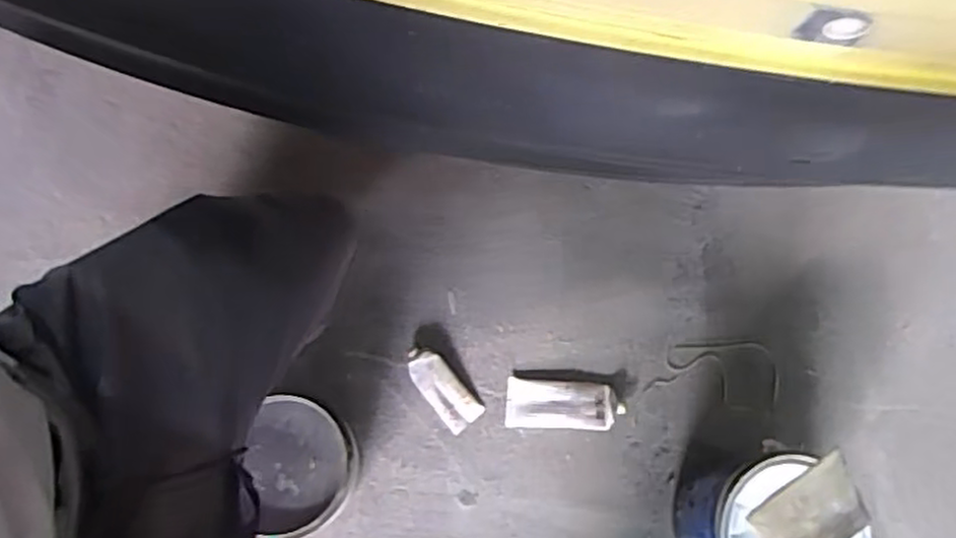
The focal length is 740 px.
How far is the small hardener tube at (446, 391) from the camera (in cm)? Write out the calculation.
Edges: (410, 351), (472, 423)
Physical size ≈ 11.5 cm
Size in the image = √((472 − 410)² + (423 − 351)²) = 95 px
Distance from the camera = focal length × physical size / size in the image = 740 × 11.5 / 95 = 89.6 cm
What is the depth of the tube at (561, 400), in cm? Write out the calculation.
Edges: (505, 402), (617, 406)
Physical size ≈ 13.4 cm
Size in the image = √((617 − 505)² + (406 − 402)²) = 112 px
Distance from the camera = focal length × physical size / size in the image = 740 × 13.4 / 112 = 88.5 cm
